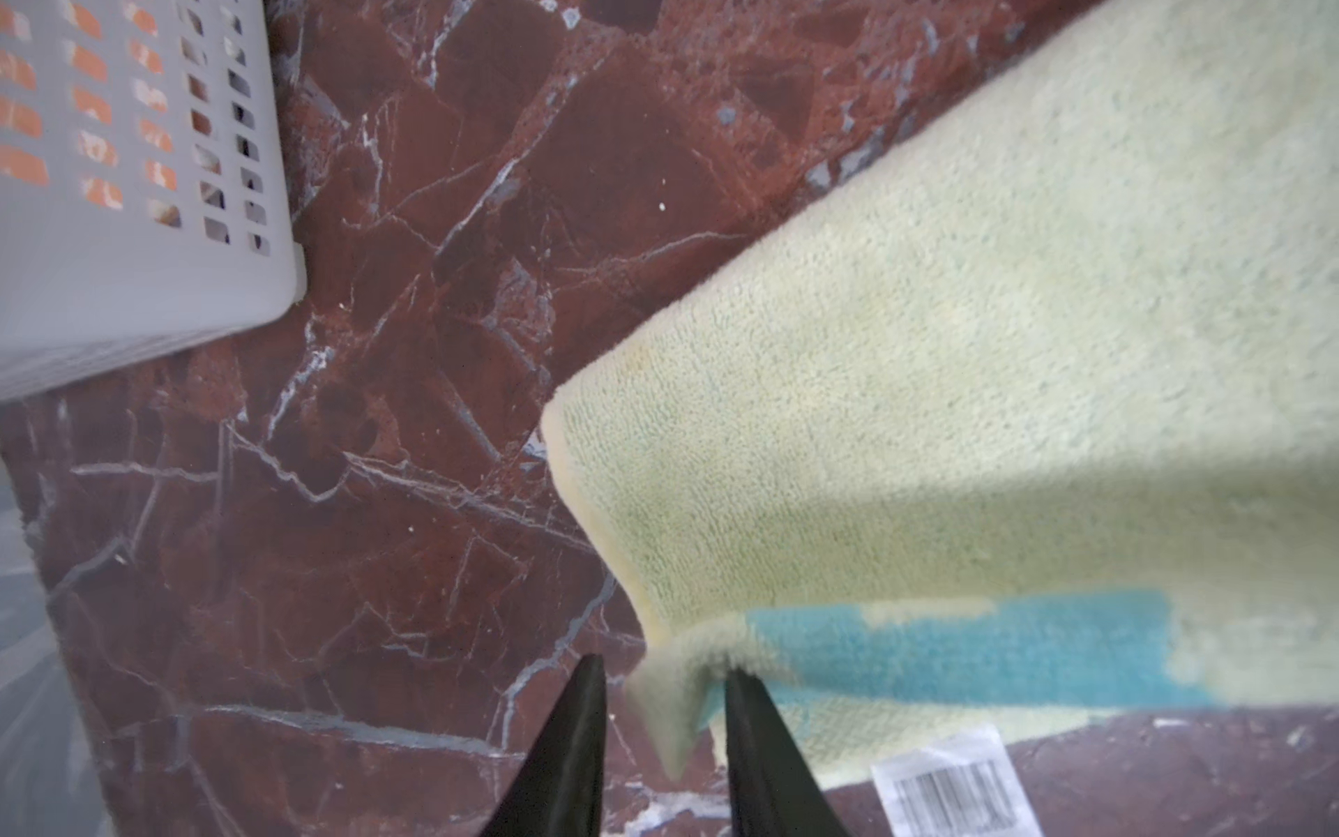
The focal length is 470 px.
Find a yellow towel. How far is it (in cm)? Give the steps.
Pixel: (941, 363)
Edges: (925, 130), (1027, 738)
Span in pixels = sqrt((1027 - 925)^2 + (738 - 130)^2) = 616 px
Real span ≈ 12.9 cm
Depth = focal length * real span / span in pixels = 470 * 12.9 / 616 = 9.8 cm
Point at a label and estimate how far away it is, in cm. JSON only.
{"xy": [956, 783], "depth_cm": 11.3}
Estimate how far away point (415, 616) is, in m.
0.178
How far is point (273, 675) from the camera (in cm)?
21.2
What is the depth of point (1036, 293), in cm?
9.7
